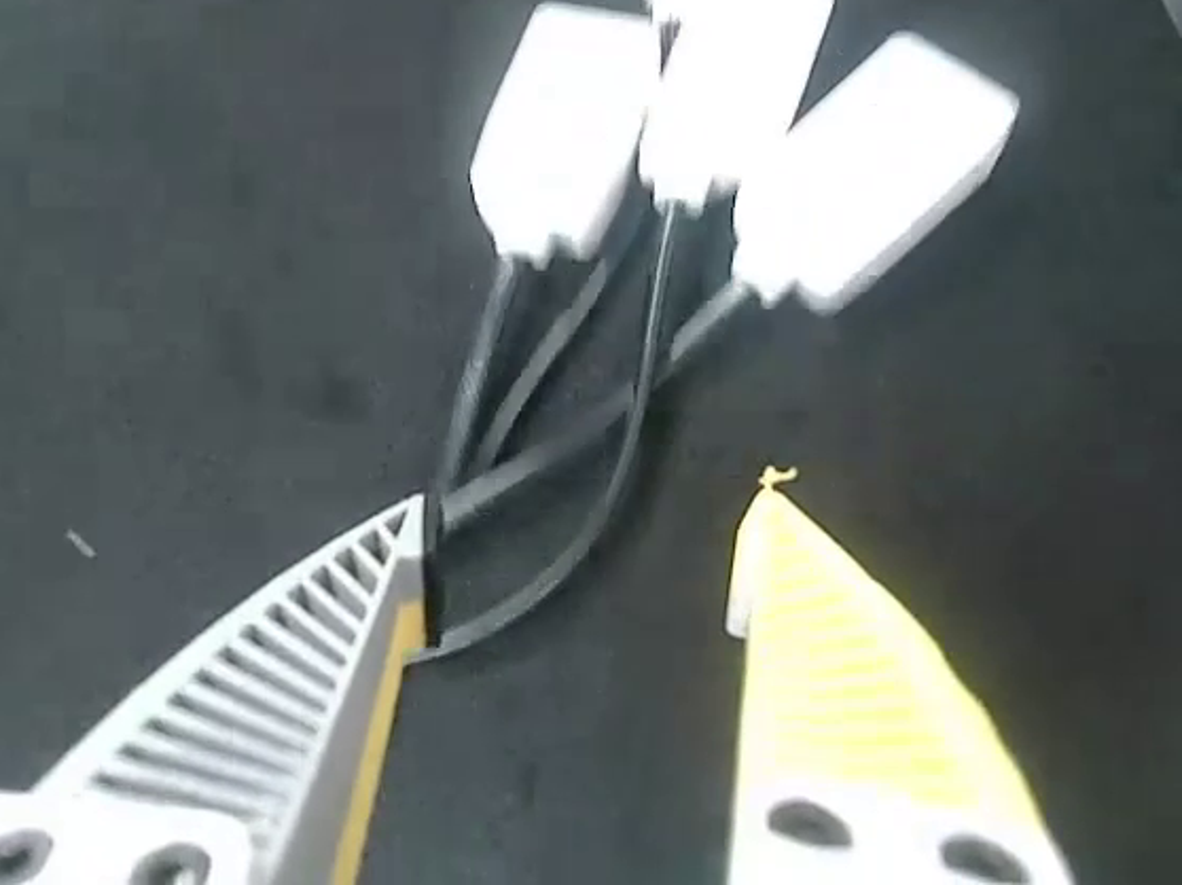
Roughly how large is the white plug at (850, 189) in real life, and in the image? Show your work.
Actual span ~ 5.7 cm
Opposite edges: (748, 283), (977, 72)
Apparent span = sqrt((977 - 748)**2 + (283 - 72)**2) = 311 px
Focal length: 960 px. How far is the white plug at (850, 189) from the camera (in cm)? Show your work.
Distance from the camera = focal length * actual span / apparent span = 960 * 5.7 / 311 = 17.6 cm
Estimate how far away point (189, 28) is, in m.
0.26
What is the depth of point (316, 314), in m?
0.22
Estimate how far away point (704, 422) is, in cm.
19.2
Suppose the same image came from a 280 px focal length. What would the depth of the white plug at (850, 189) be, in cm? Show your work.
Distance from the camera = focal length * actual span / apparent span = 280 * 5.7 / 311 = 5.1 cm
